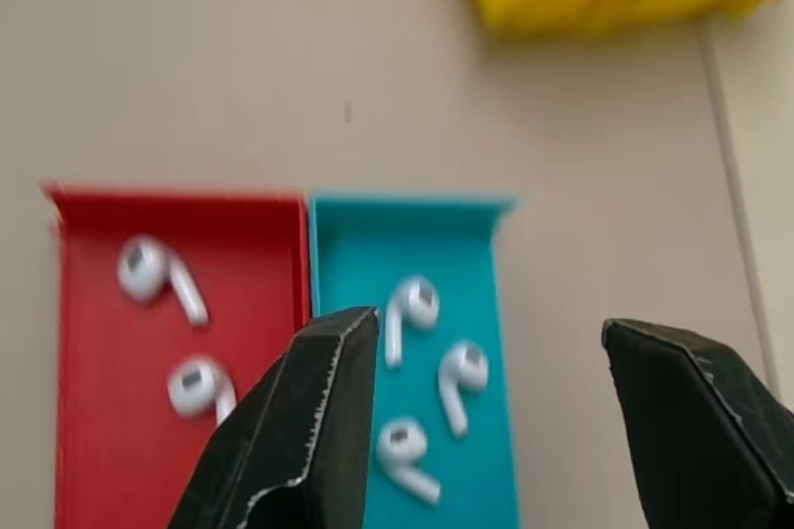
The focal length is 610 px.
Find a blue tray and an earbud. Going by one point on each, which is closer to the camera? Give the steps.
Blue tray: at (370, 243), depth: about 22.0 cm
Earbud: at (149, 265), depth: about 19.2 cm
Compare the depths: 19.2 < 22.0
Answer: earbud
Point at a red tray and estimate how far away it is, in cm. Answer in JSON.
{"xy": [128, 453], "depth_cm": 18.5}
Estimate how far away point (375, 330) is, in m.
0.100
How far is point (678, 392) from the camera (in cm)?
7.8
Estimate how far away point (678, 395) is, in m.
0.078
